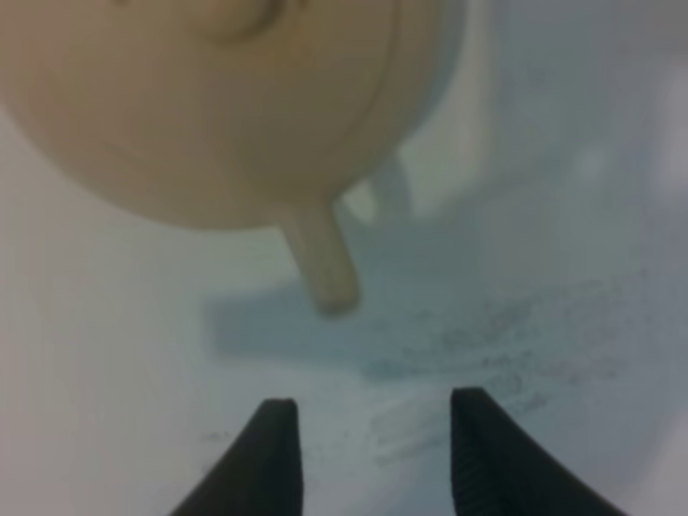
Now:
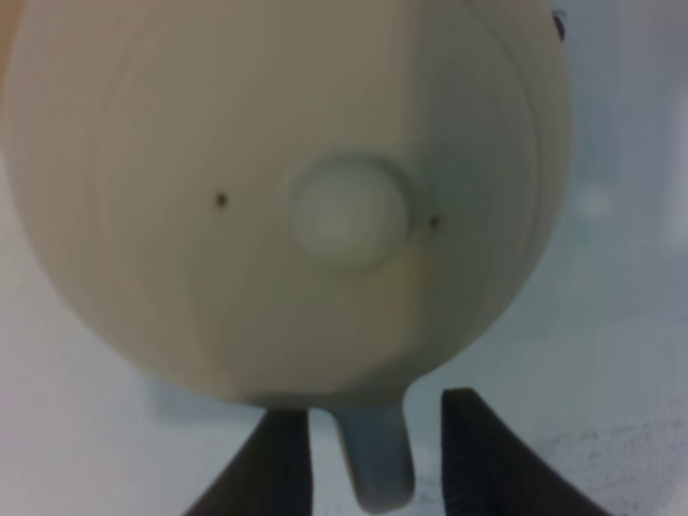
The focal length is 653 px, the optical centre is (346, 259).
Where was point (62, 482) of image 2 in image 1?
[89, 386]
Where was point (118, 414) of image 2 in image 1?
[129, 314]
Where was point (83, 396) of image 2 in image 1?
[94, 299]
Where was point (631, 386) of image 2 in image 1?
[598, 236]
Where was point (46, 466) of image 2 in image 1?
[72, 371]
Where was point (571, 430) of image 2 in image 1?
[549, 287]
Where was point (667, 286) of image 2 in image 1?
[611, 128]
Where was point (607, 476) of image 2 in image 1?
[593, 330]
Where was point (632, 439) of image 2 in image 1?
[610, 289]
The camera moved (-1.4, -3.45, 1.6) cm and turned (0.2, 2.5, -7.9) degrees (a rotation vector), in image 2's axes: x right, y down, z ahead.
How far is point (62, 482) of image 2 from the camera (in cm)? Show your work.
In image 1: (89, 386)
Lens distortion: small
Without the rotation = (89, 386) rotated by (-0.2, -2.5, 7.9) degrees = (40, 352)
Shift in y = 352 - 482 = -130 px
Pixels from centre = 352 - 259 = 93 px
Depth = (focal length * move down - pixels from centre * move ahead) / shift = (653 * (-3.45) - 93 * 1.6) / (-130) = (-2252.85 - 148.8) / (-130) = -2401.65 / (-130) = 18.5 cm
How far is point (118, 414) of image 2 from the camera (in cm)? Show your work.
In image 1: (129, 314)
Lens distortion: small
Without the rotation = (129, 314) rotated by (-0.2, -2.5, 7.9) degrees = (91, 284)
Shift in y = 284 - 414 = -130 px
Pixels from centre = 284 - 259 = 25 px
Depth = (focal length * move down - pixels from centre * move ahead) / shift = (653 * (-3.45) - 25 * 1.6) / (-130) = (-2252.85 - 40) / (-130) = -2292.85 / (-130) = 17.6 cm
